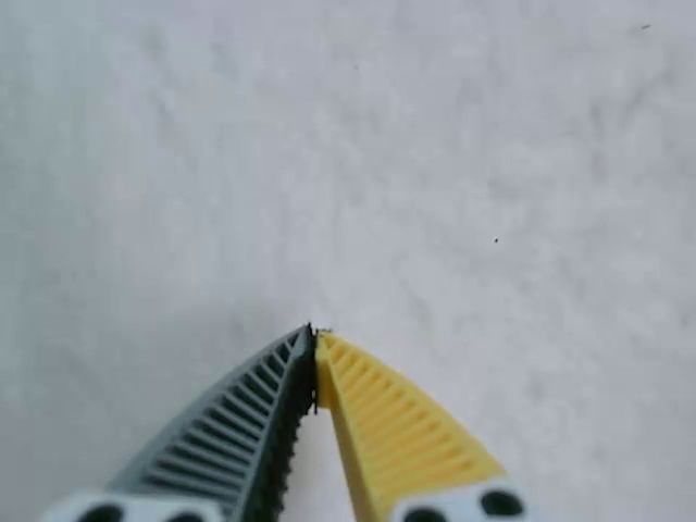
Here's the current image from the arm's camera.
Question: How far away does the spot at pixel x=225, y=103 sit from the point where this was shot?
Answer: about 6.1 inches

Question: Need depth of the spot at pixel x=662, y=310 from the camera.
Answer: about 5.5 inches

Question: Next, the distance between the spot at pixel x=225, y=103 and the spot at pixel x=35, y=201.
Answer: about 2.6 inches

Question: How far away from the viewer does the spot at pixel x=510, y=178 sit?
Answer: about 5.8 inches

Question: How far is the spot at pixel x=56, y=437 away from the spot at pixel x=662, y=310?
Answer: about 6.9 inches

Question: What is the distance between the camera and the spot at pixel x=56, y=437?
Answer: about 5.5 inches

